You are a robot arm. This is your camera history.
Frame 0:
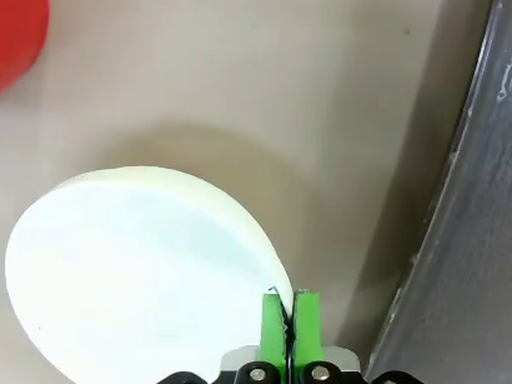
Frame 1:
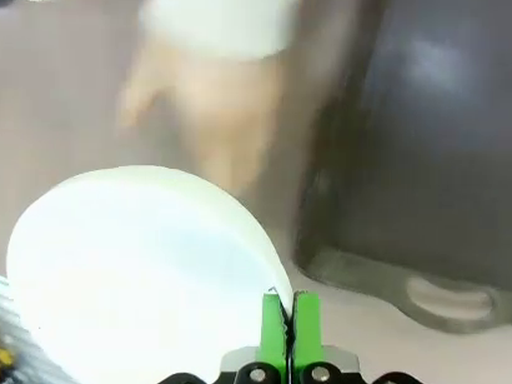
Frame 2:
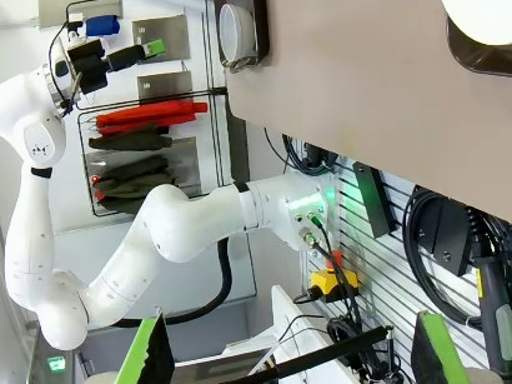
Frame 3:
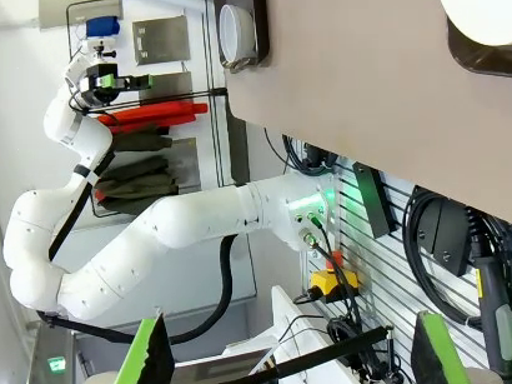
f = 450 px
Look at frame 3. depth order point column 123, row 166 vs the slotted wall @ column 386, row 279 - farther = Point column 123, row 166
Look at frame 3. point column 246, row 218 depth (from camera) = 99 centimetres
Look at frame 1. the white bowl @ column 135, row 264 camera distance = 16 centimetres
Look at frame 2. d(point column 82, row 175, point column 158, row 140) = 85 centimetres
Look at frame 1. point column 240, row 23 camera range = 31 centimetres
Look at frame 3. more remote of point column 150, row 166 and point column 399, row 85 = Point column 150, row 166
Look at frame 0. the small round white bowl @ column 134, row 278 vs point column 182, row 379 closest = Point column 182, row 379
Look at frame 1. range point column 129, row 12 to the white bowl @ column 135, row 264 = 24 centimetres
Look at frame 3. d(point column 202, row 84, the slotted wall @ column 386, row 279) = 387 centimetres
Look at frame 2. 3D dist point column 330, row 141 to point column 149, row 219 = 46 centimetres
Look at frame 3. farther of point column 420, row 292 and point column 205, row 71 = Point column 205, row 71
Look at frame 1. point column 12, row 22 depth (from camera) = 34 centimetres
